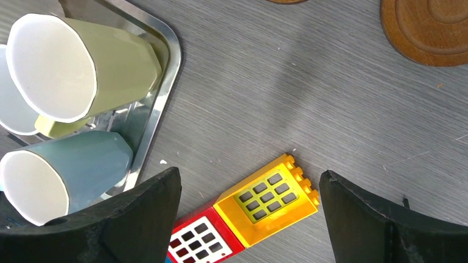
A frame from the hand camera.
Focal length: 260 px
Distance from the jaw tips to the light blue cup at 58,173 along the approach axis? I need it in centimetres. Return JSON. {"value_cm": 5.2}
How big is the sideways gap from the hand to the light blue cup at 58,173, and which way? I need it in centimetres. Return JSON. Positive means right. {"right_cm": -17.9}
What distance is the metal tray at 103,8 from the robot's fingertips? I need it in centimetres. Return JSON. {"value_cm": 28.5}
